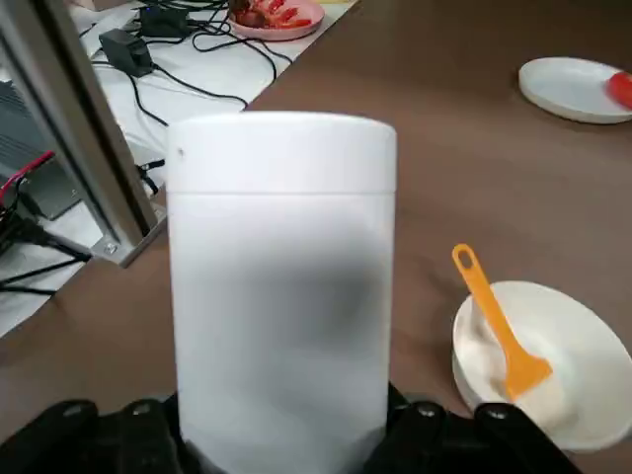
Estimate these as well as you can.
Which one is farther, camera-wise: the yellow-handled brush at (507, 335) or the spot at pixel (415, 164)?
Of the yellow-handled brush at (507, 335) and the spot at pixel (415, 164), the one with the larger depth is the spot at pixel (415, 164).
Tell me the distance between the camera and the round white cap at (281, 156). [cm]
The distance between the camera and the round white cap at (281, 156) comes out to 7.2 centimetres.
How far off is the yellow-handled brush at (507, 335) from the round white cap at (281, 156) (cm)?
Going straight from the round white cap at (281, 156) to the yellow-handled brush at (507, 335) covers 26.5 centimetres.
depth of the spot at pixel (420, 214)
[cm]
The camera sees the spot at pixel (420, 214) at a depth of 41.5 centimetres.
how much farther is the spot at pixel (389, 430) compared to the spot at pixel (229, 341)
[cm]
From the viewpoint, the spot at pixel (389, 430) is farther than the spot at pixel (229, 341) by approximately 2.7 centimetres.
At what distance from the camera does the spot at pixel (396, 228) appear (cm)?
The z-distance from the camera to the spot at pixel (396, 228) is 40.2 centimetres.
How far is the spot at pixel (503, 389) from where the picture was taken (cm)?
From the viewpoint of this photo, the spot at pixel (503, 389) is 27.3 centimetres away.
